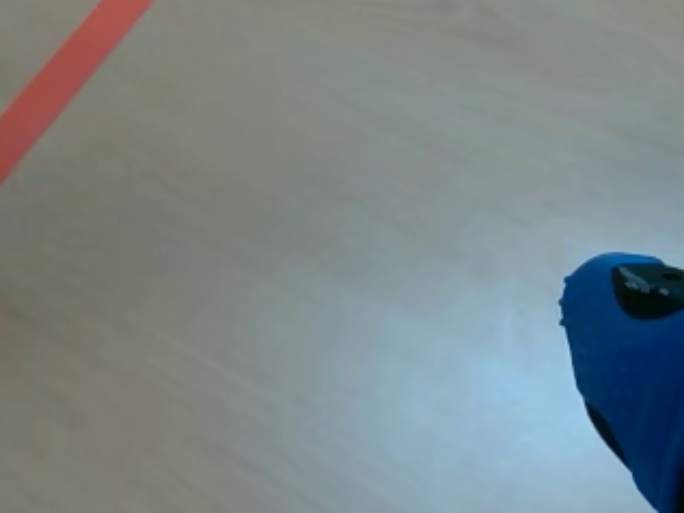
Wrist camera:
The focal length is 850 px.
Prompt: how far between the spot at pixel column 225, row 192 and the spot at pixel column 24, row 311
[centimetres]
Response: approx 9.2 cm

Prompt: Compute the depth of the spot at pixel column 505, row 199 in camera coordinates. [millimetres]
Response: About 357 mm.

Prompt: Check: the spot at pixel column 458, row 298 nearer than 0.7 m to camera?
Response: Yep.

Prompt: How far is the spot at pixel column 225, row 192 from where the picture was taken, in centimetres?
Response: Approximately 34.6 cm.

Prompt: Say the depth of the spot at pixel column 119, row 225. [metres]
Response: The depth is 0.334 m.

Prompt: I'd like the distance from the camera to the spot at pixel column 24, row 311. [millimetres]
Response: Its depth is about 315 mm.

